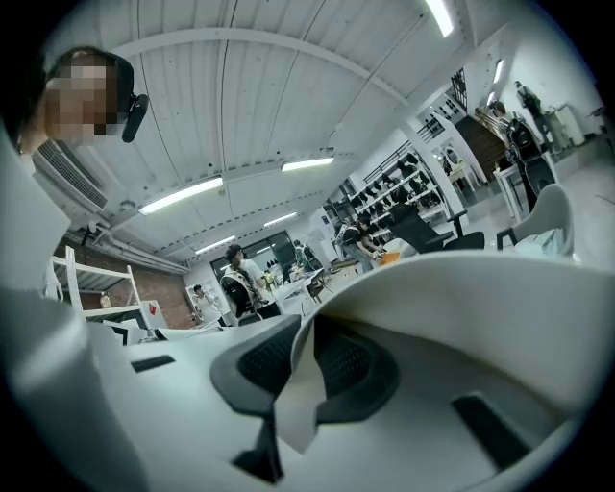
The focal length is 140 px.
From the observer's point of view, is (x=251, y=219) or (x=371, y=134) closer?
(x=371, y=134)

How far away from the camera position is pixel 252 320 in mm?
1225

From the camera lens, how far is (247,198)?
126.15 inches

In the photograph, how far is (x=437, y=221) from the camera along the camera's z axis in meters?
2.834

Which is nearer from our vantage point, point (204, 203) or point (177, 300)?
point (204, 203)

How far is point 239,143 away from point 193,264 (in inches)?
176.13

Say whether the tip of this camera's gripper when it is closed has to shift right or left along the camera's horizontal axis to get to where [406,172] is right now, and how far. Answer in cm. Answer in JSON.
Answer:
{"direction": "right", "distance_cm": 201.1}

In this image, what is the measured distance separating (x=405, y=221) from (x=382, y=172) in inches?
81.60

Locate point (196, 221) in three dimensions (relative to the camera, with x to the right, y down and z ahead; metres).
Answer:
(-2.547, -0.497, 2.833)

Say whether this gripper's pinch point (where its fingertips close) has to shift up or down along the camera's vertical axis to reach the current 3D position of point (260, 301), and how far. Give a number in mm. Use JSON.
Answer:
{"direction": "down", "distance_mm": 506}

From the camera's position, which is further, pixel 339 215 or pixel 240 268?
pixel 339 215

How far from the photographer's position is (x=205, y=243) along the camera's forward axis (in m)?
3.764

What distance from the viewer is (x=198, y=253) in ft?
12.105

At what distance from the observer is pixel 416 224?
1.338 metres

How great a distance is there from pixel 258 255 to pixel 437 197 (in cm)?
514.0

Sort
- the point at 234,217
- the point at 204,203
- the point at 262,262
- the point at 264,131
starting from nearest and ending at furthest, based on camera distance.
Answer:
the point at 264,131 < the point at 204,203 < the point at 234,217 < the point at 262,262

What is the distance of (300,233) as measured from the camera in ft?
18.130

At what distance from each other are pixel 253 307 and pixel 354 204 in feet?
11.640

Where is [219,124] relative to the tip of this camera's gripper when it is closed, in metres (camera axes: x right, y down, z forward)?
(-1.047, -1.480, 1.178)

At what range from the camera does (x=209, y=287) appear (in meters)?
4.226

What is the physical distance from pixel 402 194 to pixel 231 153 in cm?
328.1

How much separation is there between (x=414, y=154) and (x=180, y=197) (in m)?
4.330

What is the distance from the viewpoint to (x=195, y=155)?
1.468 meters

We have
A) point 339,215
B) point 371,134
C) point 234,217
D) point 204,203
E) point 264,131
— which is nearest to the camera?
point 264,131

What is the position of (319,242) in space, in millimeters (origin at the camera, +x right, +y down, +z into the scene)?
(464, -18, 5497)

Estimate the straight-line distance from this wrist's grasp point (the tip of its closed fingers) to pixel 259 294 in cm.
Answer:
138.8

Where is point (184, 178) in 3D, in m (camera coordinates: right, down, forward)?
(-1.835, -0.974, 1.678)
